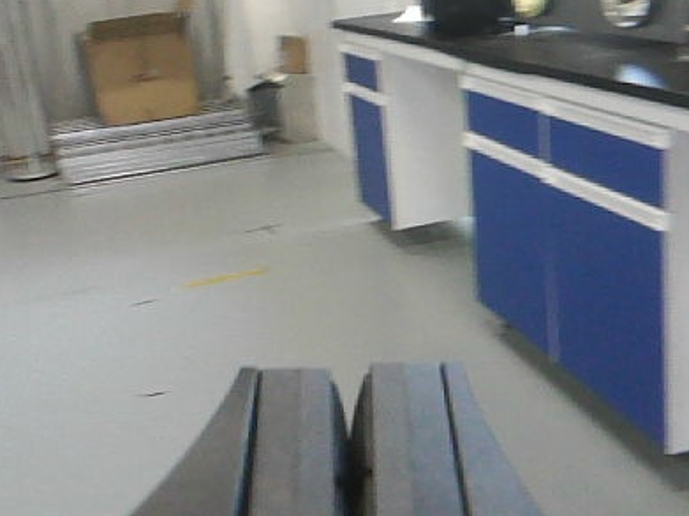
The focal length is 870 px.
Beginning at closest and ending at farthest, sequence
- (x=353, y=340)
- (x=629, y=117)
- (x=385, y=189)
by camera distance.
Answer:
(x=629, y=117), (x=353, y=340), (x=385, y=189)

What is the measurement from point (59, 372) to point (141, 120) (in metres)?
2.328

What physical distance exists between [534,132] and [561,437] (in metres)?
0.635

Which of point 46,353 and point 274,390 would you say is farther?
point 46,353

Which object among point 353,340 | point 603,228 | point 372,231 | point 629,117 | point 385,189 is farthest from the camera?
point 372,231

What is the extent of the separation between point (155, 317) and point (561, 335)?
121.1cm

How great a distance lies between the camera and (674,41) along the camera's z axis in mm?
1615

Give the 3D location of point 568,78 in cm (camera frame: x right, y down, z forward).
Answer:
(42.2, -34.0, 162.6)

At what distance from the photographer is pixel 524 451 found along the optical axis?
177.6cm

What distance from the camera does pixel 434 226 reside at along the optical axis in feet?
10.138

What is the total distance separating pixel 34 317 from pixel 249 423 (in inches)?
106.76

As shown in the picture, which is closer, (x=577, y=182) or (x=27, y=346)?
(x=577, y=182)

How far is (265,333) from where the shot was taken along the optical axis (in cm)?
240.2

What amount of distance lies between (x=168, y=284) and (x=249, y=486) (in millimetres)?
2781

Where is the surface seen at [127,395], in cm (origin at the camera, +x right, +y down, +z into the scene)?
(-52.2, 33.0, 213.2)

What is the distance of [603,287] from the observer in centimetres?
171.7

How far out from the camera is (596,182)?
165.7 centimetres

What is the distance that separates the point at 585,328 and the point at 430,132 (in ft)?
3.690

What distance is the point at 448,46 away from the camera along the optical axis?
2.097 meters

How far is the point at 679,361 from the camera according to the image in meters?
1.561

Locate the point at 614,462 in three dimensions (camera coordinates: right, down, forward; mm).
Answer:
(523, 395, 1722)

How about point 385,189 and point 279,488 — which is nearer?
point 279,488

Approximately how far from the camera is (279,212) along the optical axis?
3.463 meters
